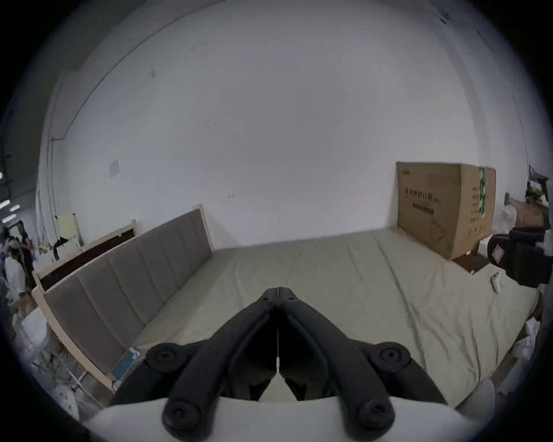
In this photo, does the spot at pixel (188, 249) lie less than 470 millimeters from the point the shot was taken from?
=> No
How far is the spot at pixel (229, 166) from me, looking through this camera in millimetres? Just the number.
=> 1076
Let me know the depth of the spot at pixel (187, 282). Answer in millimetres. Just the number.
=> 809
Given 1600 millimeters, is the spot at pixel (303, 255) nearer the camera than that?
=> Yes
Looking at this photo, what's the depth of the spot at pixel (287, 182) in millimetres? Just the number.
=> 1079
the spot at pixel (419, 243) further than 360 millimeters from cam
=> Yes
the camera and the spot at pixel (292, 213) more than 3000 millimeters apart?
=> No
